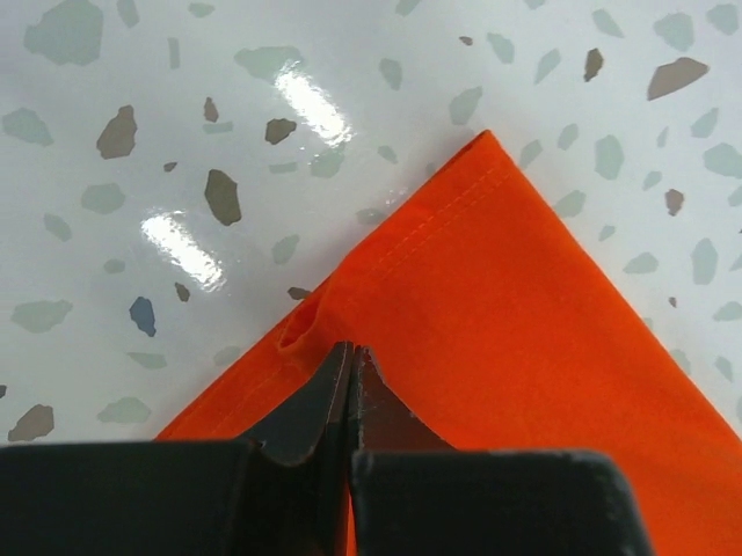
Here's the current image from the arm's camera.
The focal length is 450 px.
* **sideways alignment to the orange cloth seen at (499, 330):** right by 5.8 centimetres
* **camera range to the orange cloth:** 18.6 centimetres
